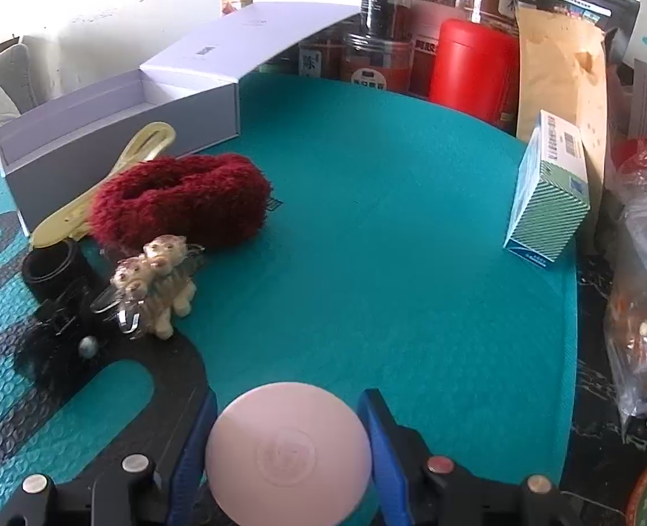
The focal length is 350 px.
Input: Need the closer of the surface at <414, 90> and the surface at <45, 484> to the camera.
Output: The surface at <45, 484>
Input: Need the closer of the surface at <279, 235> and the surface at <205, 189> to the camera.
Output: The surface at <205, 189>
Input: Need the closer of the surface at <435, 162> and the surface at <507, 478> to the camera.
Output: The surface at <507, 478>
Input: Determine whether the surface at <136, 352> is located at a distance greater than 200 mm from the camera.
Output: No
